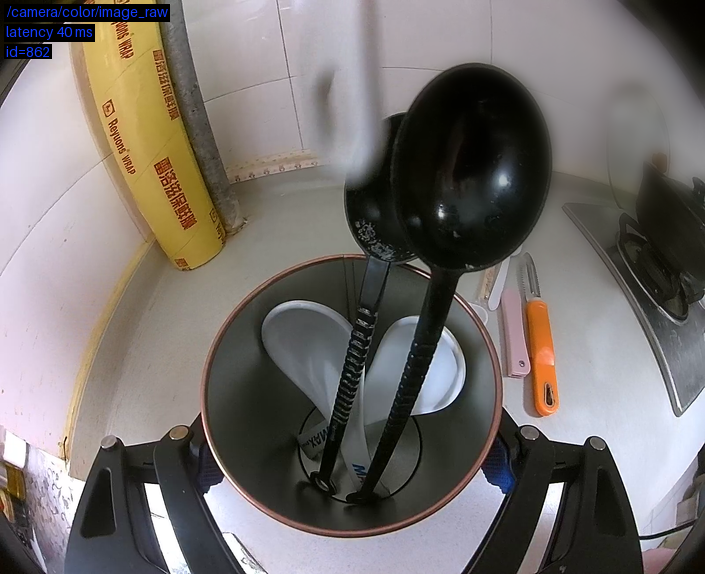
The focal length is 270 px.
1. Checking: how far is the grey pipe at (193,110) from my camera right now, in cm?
Maybe 21.4 cm.
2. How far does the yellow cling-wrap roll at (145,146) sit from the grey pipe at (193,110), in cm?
roughly 7.6 cm
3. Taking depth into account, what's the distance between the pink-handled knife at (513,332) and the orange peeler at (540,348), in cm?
Straight line: 3.2 cm.
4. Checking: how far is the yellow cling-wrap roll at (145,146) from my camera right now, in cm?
It's roughly 18.1 cm from the lens.
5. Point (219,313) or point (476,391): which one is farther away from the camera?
Point (219,313).
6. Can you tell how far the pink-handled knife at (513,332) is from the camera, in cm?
The pink-handled knife at (513,332) sits about 21.9 cm away.
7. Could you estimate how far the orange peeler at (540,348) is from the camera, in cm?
Estimated at 19.8 cm.
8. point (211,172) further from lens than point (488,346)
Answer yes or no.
Yes
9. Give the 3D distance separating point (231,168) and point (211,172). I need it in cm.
Close to 11.9 cm.
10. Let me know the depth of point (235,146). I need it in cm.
Around 35.6 cm.
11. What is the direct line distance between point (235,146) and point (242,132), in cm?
I get 2.7 cm.
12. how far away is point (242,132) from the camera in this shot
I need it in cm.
The camera is 33.9 cm from point (242,132).
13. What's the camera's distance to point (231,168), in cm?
38.4 cm or so.
